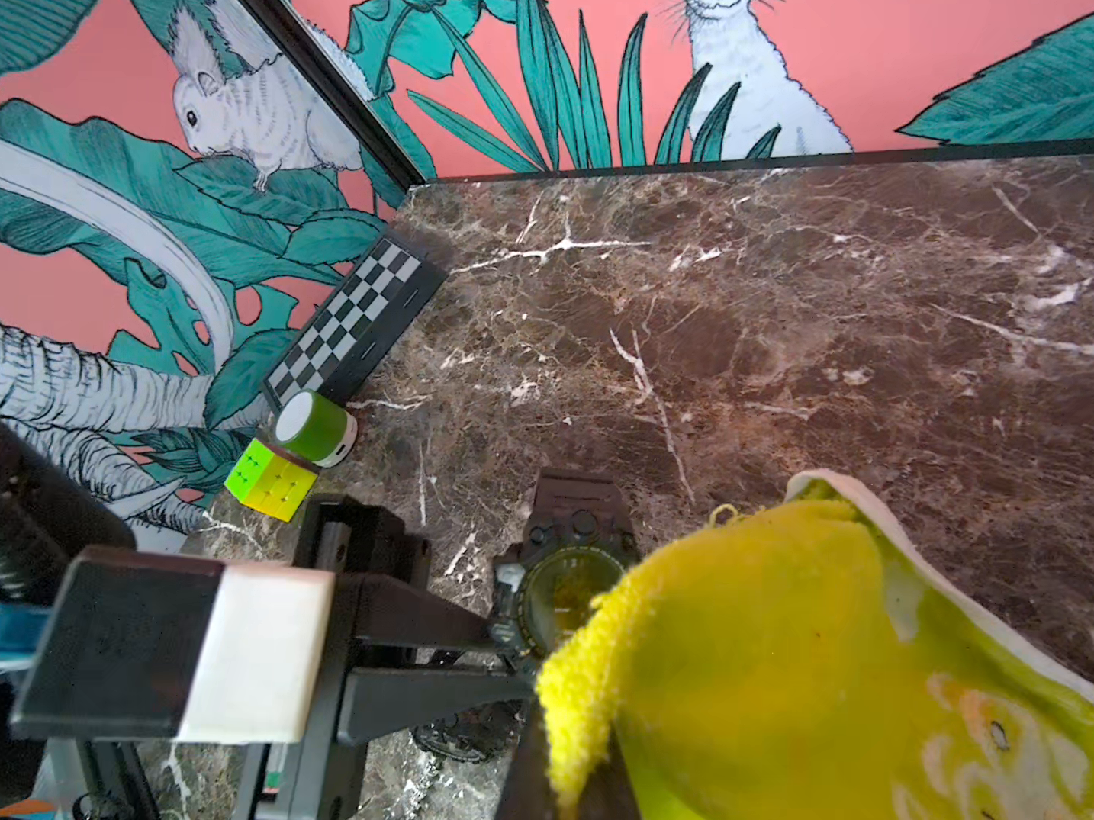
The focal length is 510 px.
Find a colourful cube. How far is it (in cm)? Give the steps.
Position in the image: (269, 483)
Edge pixels: (254, 508), (283, 458)
Size in pixels = √((283 − 254)² + (508 − 458)²) = 58 px
Real size ≈ 5.6 cm
Depth = focal length × real size / size in pixels = 510 × 5.6 / 58 = 49.2 cm
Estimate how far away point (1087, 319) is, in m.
0.28
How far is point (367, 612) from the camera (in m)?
0.17
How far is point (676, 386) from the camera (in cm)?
38.8
